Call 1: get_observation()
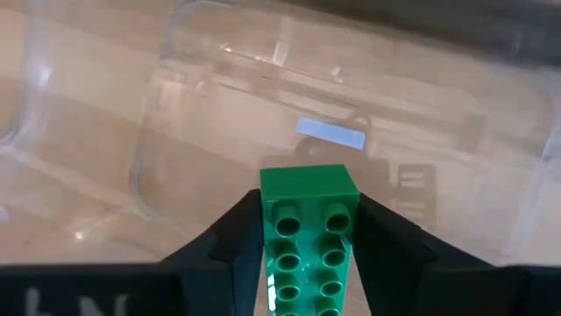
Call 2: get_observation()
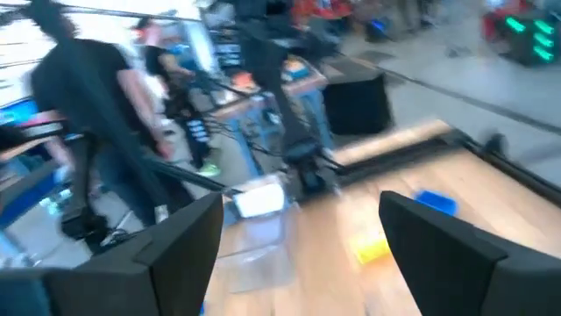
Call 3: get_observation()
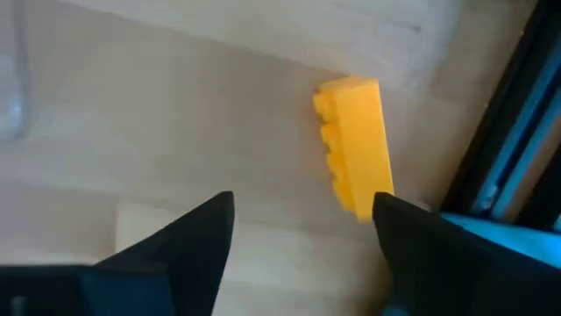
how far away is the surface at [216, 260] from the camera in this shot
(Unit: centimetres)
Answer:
9cm.
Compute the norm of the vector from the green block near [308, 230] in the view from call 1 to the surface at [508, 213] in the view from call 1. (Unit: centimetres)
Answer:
11cm.
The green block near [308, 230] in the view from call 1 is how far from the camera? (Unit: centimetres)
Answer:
9cm.
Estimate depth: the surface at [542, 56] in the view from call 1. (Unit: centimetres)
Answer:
13cm.
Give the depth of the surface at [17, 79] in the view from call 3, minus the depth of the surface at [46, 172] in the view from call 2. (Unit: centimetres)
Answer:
-316cm.
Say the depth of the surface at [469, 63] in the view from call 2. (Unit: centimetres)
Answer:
350cm.
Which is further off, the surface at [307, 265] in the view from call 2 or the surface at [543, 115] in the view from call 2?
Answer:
The surface at [543, 115] in the view from call 2.
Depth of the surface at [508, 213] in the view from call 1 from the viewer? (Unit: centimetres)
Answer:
14cm.
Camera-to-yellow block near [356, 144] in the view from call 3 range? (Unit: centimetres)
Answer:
13cm.
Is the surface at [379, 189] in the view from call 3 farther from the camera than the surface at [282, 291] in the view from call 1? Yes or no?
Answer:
Yes.
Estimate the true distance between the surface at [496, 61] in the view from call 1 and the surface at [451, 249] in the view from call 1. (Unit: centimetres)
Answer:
12cm.
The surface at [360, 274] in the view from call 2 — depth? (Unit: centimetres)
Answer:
46cm.
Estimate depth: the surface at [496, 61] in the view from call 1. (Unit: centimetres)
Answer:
14cm.
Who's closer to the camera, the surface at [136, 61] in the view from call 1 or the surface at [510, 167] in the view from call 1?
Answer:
The surface at [510, 167] in the view from call 1.
